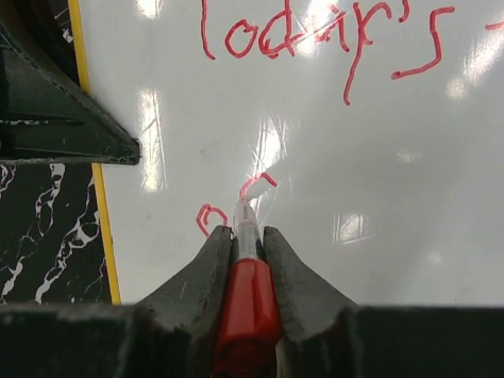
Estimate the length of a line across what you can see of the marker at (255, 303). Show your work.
True span ≈ 1.2 cm
Edge pixels: (224, 299), (277, 306)
Apparent span = √((277 - 224)² + (306 - 299)²) = 53 px
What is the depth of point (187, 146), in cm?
24.3
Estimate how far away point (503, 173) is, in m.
0.21
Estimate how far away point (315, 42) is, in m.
0.21
